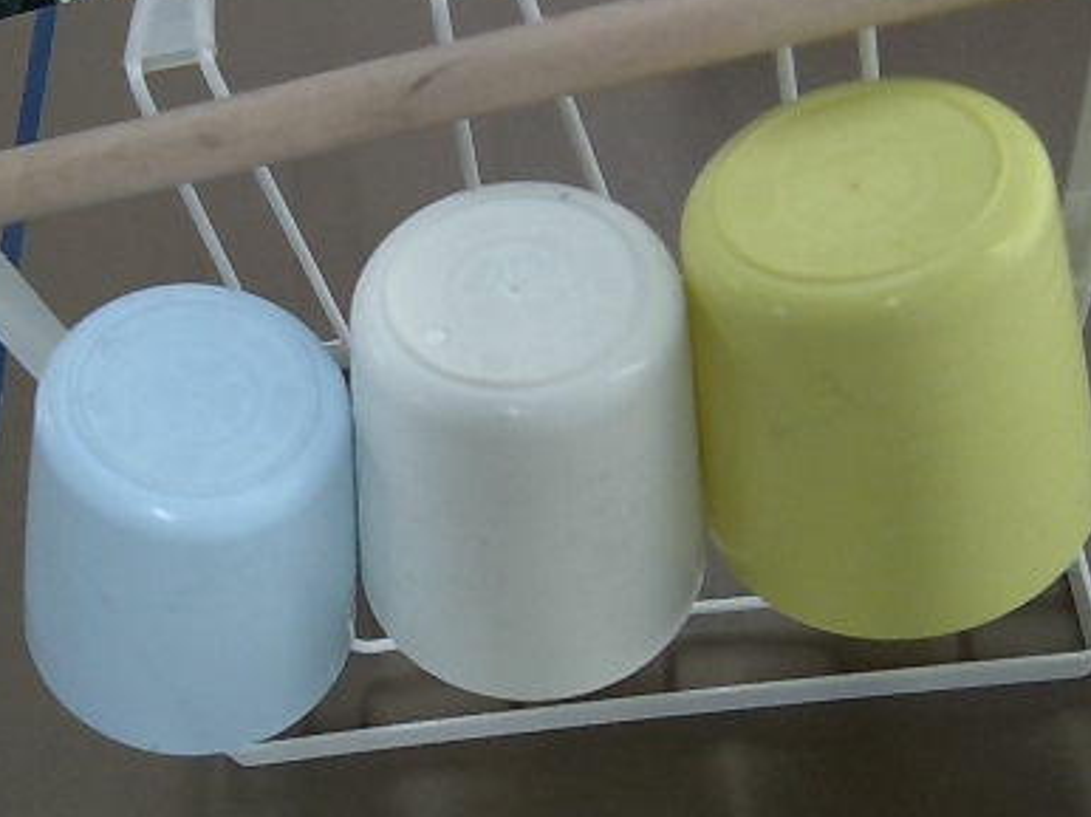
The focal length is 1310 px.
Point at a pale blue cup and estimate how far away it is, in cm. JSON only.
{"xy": [187, 586], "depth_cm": 23.4}
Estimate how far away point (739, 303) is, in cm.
21.0
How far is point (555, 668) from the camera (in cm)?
25.6
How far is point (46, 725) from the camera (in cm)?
40.0
